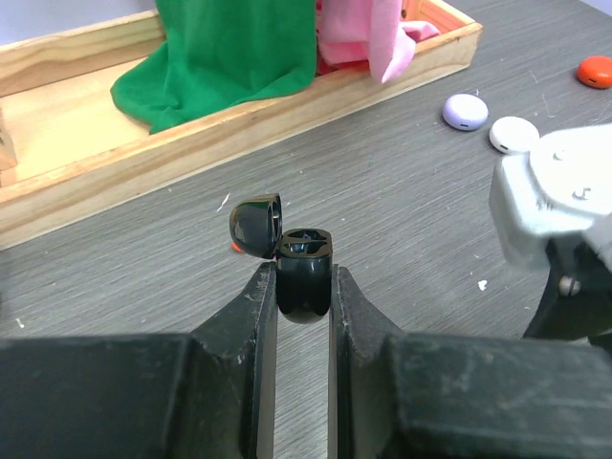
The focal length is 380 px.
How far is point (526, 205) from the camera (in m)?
0.125
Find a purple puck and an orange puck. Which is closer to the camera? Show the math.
Purple puck: pixel (464, 112), depth: about 41.0 cm
Orange puck: pixel (594, 72), depth: about 46.4 cm
Comparison: 41.0 < 46.4
Closer to the camera: purple puck
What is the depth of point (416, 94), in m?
0.457
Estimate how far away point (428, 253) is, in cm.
32.8
